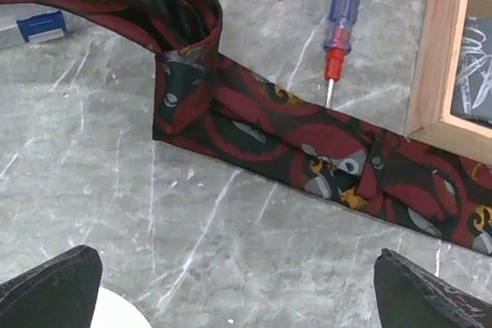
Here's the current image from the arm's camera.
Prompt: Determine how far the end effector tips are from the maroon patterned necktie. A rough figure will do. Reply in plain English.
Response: 21 cm away.

